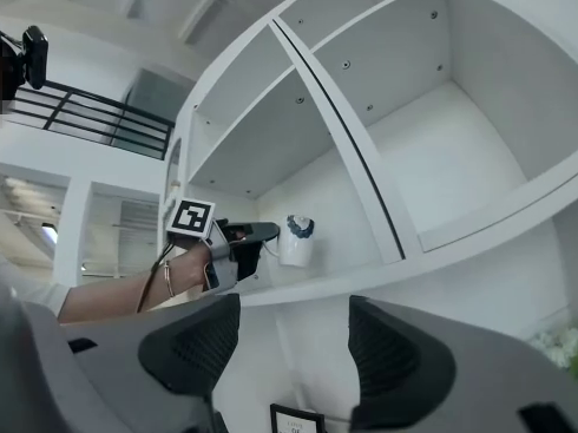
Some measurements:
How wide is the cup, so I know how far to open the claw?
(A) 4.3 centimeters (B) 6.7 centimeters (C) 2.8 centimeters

B

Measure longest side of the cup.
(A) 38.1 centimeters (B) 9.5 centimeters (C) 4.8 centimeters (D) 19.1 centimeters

B

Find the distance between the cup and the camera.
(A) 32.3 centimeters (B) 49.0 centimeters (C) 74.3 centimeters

A

